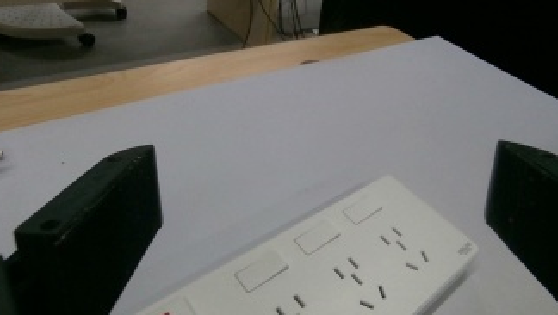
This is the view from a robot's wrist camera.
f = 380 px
deeper of the strip at (x=310, y=276) and pixel (x=250, y=224): Pixel (x=250, y=224)
point-to-point distance the strip at (x=310, y=276)–pixel (x=503, y=286): 0.148 meters
true distance pixel (x=436, y=97) to pixel (x=250, y=224): 0.309 meters
pixel (x=503, y=286) distance from lens: 0.265 meters
pixel (x=235, y=31) z distance from camera: 1.913 meters
